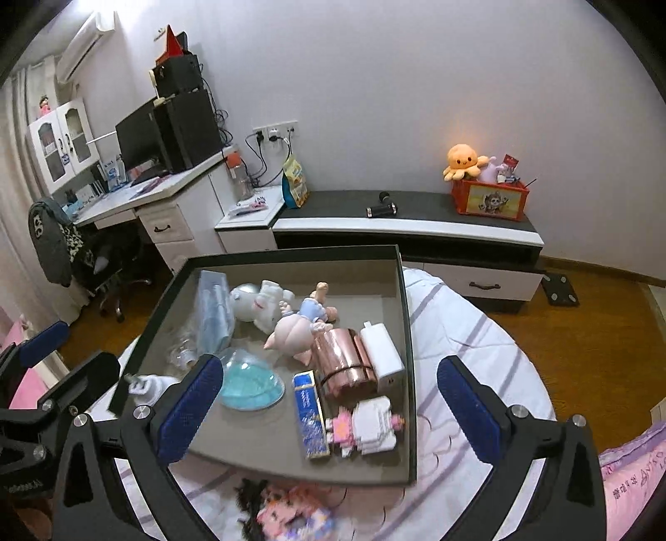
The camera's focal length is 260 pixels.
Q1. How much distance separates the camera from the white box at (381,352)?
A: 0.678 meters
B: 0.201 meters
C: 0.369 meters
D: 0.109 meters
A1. B

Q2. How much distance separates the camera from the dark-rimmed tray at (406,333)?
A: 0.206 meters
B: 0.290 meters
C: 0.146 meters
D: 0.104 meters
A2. A

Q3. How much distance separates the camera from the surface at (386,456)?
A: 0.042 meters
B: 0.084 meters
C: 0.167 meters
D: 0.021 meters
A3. C

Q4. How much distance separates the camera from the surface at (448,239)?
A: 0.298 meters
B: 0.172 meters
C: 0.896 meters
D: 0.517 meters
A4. C

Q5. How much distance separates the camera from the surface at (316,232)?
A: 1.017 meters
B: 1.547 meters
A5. A

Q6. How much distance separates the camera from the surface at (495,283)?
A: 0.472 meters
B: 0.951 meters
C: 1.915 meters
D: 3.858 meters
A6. B

